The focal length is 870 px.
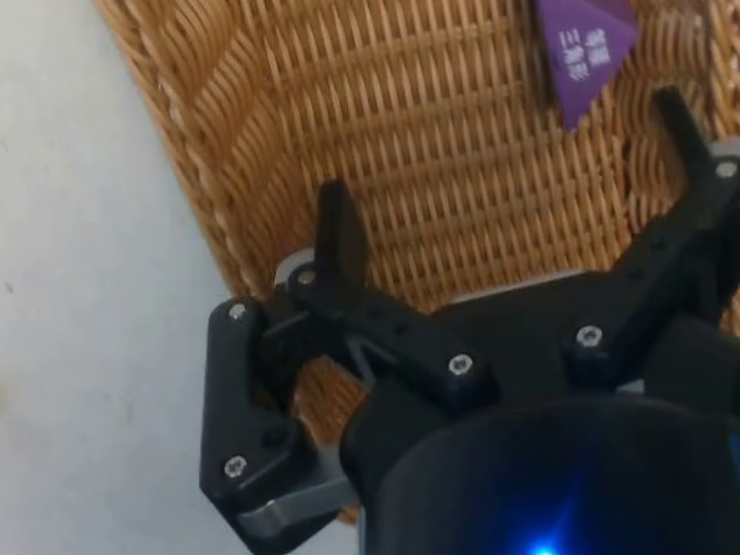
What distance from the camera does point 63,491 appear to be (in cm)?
45.8

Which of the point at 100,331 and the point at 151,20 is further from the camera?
the point at 100,331

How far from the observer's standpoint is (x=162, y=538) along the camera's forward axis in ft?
1.571

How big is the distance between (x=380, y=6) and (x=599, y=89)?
8.6cm

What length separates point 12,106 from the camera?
345 mm

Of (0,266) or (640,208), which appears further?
(0,266)

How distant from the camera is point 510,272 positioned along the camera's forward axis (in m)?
0.379

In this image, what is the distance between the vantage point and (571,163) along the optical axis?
353 millimetres

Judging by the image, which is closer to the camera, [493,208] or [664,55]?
[664,55]

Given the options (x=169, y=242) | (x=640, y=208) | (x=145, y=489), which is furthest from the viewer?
(x=145, y=489)

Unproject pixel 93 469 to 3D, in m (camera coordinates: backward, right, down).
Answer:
(-0.450, -0.142, 0.099)

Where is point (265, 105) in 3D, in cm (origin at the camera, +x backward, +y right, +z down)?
(-32.7, -3.9, -6.5)

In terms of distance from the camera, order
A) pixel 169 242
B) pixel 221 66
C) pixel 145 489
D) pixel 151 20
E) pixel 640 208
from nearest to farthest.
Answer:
pixel 151 20, pixel 221 66, pixel 640 208, pixel 169 242, pixel 145 489

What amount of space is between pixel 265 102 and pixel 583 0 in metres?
0.119

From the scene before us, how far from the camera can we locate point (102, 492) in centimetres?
45.9

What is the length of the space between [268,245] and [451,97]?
0.297 ft

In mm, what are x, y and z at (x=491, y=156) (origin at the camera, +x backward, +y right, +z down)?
(-349, 49, -49)

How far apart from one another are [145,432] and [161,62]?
22.6 cm

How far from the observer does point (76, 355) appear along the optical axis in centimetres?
41.1

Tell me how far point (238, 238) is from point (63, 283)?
124 mm

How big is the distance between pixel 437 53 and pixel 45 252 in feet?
0.622

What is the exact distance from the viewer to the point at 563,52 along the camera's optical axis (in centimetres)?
31.2

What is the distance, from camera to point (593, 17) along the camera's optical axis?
0.998 ft
